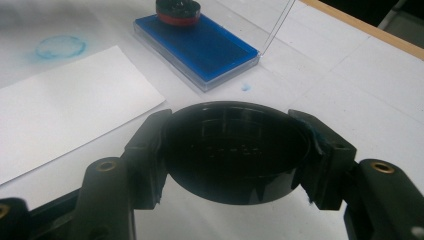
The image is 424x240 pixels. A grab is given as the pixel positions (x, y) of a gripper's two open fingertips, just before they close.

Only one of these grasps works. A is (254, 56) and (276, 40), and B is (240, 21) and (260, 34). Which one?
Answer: A

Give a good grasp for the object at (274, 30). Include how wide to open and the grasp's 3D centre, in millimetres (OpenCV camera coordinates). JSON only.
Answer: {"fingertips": [[257, 44], [276, 54]], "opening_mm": 28, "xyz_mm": [69, -89, 271]}

